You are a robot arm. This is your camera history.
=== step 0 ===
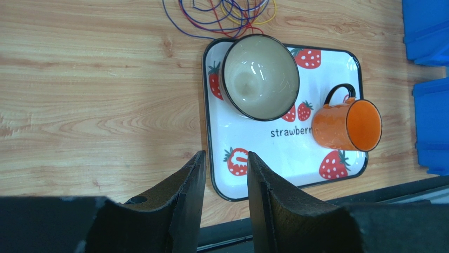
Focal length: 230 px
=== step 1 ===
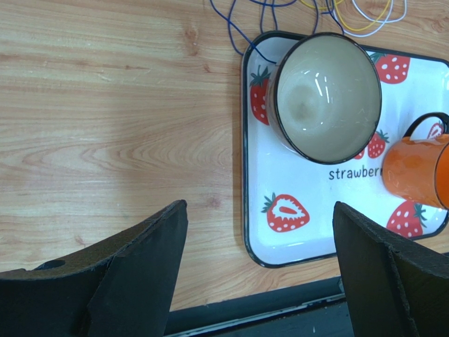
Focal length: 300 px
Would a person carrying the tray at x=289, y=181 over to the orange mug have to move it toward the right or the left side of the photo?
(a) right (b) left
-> (a)
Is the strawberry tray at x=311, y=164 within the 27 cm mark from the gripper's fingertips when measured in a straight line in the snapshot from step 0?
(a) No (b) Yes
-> (a)
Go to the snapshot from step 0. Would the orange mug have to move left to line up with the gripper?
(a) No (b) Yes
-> (b)
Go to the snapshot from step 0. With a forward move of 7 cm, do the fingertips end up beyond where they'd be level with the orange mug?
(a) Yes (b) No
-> (b)
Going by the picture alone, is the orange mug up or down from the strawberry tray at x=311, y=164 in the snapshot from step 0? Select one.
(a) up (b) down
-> (a)
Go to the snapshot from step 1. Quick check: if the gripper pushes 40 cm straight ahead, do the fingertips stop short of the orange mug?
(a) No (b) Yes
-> (a)
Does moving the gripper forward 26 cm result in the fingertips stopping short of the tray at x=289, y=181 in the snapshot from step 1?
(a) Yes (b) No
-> (b)
